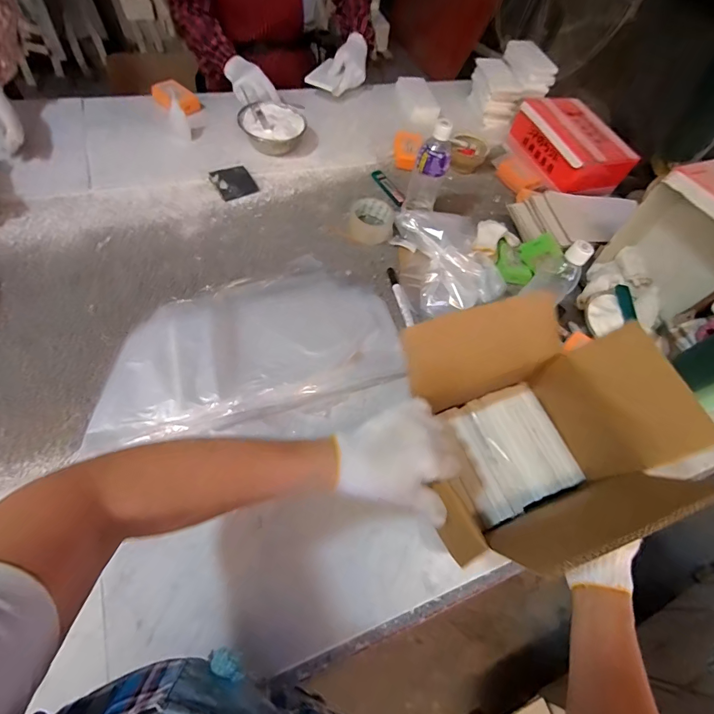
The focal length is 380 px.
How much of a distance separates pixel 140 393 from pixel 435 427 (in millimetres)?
419

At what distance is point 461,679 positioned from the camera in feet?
3.69

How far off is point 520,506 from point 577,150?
848 millimetres

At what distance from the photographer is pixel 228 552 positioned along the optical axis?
48.6 centimetres

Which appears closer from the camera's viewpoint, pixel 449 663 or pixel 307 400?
pixel 307 400

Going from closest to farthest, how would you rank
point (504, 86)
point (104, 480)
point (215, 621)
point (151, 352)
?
point (104, 480) → point (215, 621) → point (151, 352) → point (504, 86)

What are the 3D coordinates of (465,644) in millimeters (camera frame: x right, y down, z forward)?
(330, 876, 1156)

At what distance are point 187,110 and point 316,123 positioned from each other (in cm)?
30.5

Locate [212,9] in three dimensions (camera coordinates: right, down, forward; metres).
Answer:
(-0.381, -0.916, 1.028)

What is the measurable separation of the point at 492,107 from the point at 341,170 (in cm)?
52.3

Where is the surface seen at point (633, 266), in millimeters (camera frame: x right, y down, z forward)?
(604, -197, 835)

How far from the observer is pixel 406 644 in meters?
1.17

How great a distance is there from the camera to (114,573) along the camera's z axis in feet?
1.51

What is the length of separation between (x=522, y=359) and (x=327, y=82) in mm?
946

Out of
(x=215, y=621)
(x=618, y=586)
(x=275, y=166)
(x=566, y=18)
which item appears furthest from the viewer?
(x=566, y=18)

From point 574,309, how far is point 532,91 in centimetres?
70.5

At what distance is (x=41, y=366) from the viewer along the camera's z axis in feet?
1.92

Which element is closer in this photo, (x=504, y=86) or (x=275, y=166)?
(x=275, y=166)

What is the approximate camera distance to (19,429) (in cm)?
53.4

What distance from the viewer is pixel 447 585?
50.6 cm

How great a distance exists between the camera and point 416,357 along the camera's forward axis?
1.399 feet

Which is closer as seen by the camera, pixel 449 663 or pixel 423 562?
pixel 423 562

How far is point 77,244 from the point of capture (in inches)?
27.57
